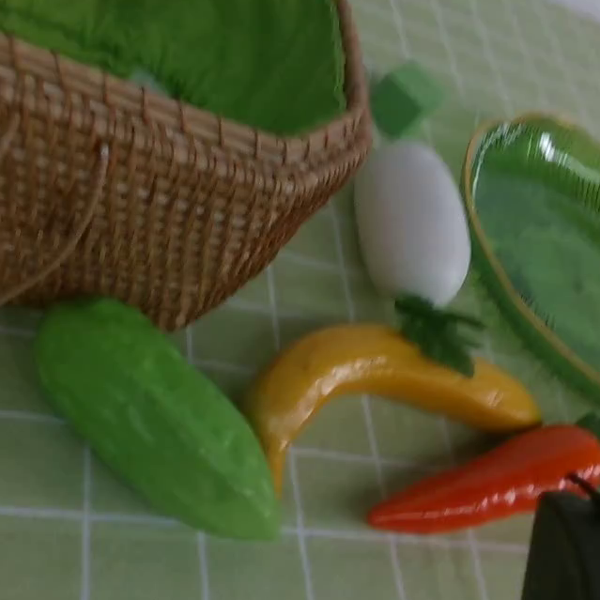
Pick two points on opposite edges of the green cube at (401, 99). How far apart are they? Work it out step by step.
True span ≈ 3.8 cm
Endpoints: (382, 78), (421, 121)
Span in pixels = √((421 - 382)² + (121 - 78)²) = 58 px
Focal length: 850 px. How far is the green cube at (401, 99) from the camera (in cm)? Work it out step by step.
Depth = focal length · true span / span in pixels = 850 · 3.8 / 58 = 55.7 cm
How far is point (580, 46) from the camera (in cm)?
81.2
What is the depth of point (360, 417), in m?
0.440
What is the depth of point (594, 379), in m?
0.495
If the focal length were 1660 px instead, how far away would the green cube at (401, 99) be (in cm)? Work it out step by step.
Depth = focal length · true span / span in pixels = 1660 · 3.8 / 58 = 108.8 cm
